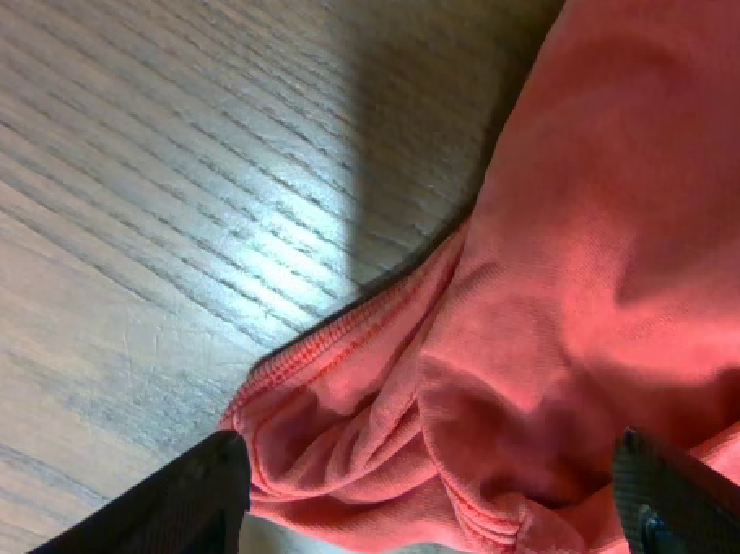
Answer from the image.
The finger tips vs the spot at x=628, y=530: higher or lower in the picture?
The finger tips are higher in the picture.
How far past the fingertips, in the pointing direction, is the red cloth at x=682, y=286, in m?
0.03m more.
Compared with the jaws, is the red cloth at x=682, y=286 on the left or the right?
Right, I think.
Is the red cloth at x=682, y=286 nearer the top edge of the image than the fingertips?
Yes.
